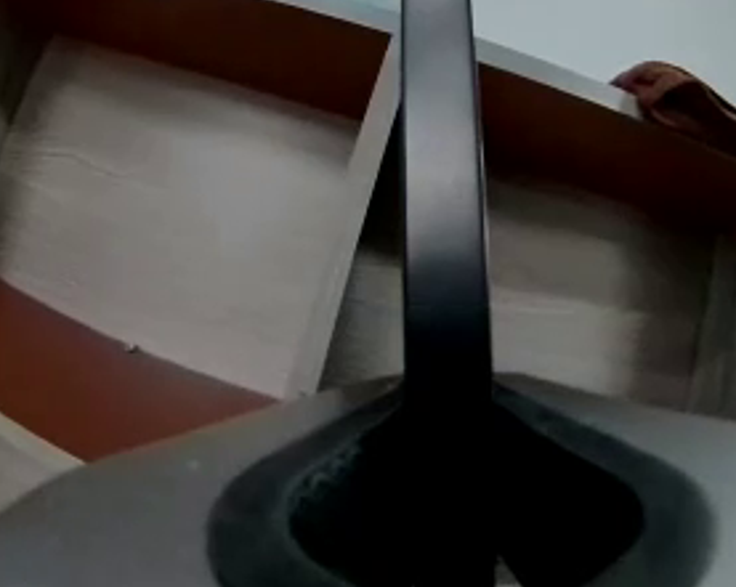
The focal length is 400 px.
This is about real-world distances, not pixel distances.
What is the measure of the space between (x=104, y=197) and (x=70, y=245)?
4.6cm

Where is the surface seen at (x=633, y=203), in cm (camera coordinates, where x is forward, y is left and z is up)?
(27.0, -21.0, 6.2)

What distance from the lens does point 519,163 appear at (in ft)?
0.845

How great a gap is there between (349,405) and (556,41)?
32.5 cm

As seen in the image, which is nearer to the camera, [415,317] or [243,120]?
[415,317]

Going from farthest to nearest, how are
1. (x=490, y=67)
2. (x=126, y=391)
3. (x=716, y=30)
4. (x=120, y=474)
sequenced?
(x=716, y=30) > (x=126, y=391) > (x=490, y=67) > (x=120, y=474)

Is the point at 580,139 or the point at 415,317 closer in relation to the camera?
the point at 415,317

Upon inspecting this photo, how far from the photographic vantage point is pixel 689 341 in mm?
287

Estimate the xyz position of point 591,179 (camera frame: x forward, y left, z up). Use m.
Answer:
(0.245, -0.156, 0.074)

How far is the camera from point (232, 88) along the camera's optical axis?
265 millimetres

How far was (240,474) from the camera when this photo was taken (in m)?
0.066

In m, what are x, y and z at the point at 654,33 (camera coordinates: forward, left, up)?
(0.258, -0.266, 0.230)

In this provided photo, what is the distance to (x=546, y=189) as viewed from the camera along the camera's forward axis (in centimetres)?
27.2

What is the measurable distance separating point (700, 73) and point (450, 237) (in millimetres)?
394

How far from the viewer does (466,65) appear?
0.265 ft

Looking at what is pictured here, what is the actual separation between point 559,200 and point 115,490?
0.975 ft

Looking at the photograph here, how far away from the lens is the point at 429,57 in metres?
0.082

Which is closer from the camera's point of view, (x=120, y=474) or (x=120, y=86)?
(x=120, y=474)

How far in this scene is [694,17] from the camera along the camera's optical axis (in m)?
0.255

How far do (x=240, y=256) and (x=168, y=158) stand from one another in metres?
0.090

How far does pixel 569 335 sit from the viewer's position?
285 mm

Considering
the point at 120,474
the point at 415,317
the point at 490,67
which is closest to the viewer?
the point at 120,474

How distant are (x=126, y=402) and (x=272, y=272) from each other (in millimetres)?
119
